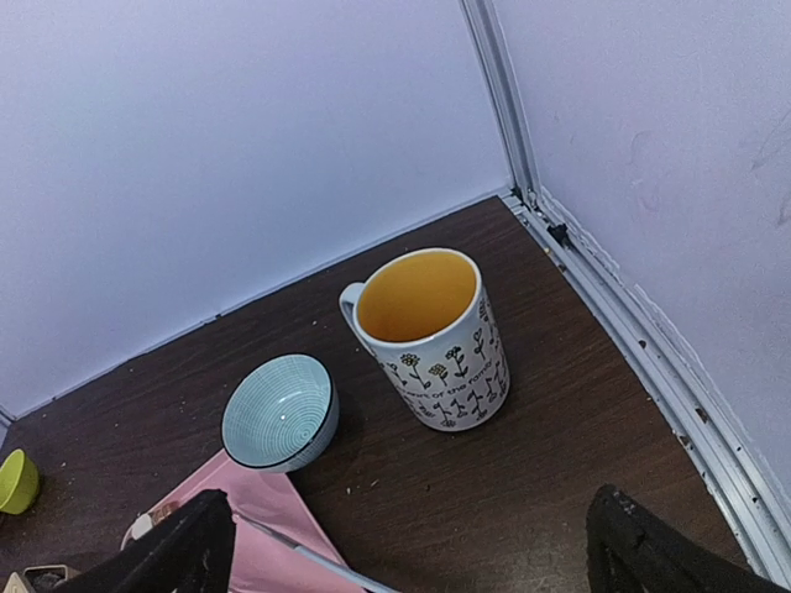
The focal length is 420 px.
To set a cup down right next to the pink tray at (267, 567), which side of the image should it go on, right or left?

left

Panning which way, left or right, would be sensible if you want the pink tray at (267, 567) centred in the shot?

left

